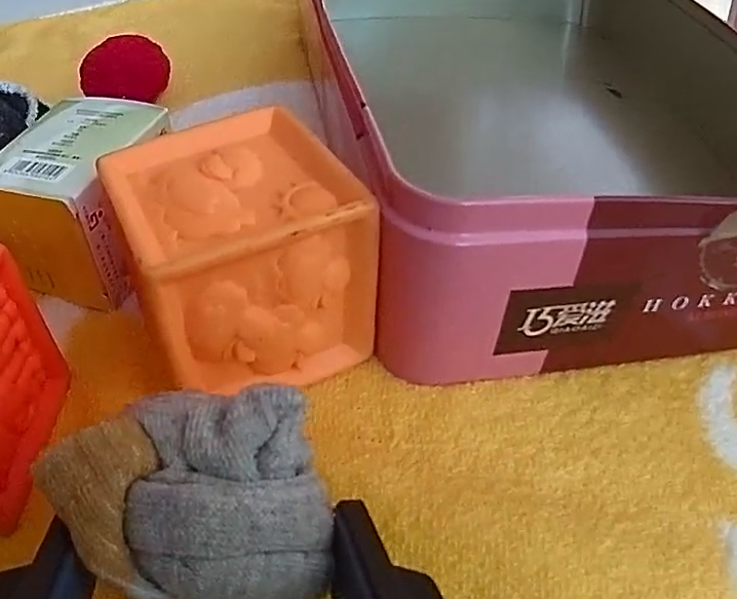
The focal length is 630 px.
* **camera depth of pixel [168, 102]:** 274 mm
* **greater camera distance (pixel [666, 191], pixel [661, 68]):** pixel [661, 68]
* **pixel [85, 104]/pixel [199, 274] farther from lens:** pixel [85, 104]
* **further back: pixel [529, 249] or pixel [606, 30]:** pixel [606, 30]
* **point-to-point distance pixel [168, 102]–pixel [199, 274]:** 180 mm
